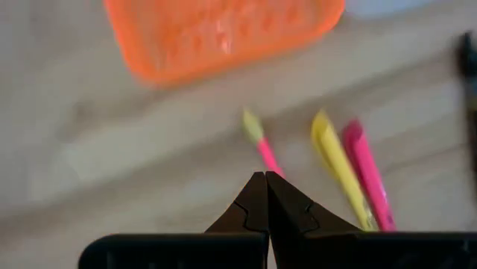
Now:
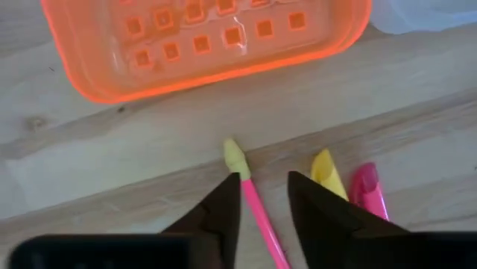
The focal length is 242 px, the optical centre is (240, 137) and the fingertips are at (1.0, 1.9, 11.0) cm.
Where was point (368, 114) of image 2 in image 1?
[351, 80]
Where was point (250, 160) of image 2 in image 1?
[265, 124]
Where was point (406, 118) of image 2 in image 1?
[378, 82]
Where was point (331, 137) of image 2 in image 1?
[325, 99]
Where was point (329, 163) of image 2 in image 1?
[324, 122]
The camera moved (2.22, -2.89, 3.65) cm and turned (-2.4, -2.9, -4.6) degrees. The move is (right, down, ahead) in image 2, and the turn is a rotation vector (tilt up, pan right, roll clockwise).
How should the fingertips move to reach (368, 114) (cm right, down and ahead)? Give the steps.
Same point in image 1: (351, 80)
Lens distortion: small
Corrected for the turn = (351, 80) rotated by (2.4, 2.9, 4.6) degrees = (372, 78)
Disparity in y = 78 - 114 = -36 px
Pixels from centre = 78 - 137 = -59 px
Depth = (focal length * move down - pixels from centre * move ahead) / disparity = (242 * (-2.89) - (-59) * 3.65) / (-36) = (-699.38 - (-215.35)) / (-36) = -484.03 / (-36) = 13.4 cm
Right of the camera = (x - centre x) * depth / focal length = (368 - 240) * 13.4 / 242 = 7.1 cm
Down from the camera = (y - centre y) * depth / focal length = (114 - 137) * 13.4 / 242 = -1.3 cm
Offset = (right, down, depth) - fingertips = (7.1, -1.3, 13.4) - (1.0, 1.9, 11.0) = (6.1, -3.2, 2.4) cm
Between the fingers? no
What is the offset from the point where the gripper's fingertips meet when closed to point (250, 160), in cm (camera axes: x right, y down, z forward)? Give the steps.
Same point in image 1: (265, 124)
Lens distortion: small
Corrected for the turn = (265, 124) rotated by (2.4, 2.9, 4.6) degrees = (279, 116)
Disparity in y = 116 - 160 = -44 px
Pixels from centre = 116 - 137 = -21 px
Depth = (focal length * move down - pixels from centre * move ahead) / disparity = (242 * (-2.89) - (-21) * 3.65) / (-44) = (-699.38 - (-76.65)) / (-44) = -622.73 / (-44) = 14.2 cm
Right of the camera = (x - centre x) * depth / focal length = (250 - 240) * 14.2 / 242 = 0.6 cm
Down from the camera = (y - centre y) * depth / focal length = (160 - 137) * 14.2 / 242 = 1.3 cm
Offset = (right, down, depth) - fingertips = (0.6, 1.3, 14.2) - (1.0, 1.9, 11.0) = (-0.4, -0.6, 3.2) cm
Between the fingers? no
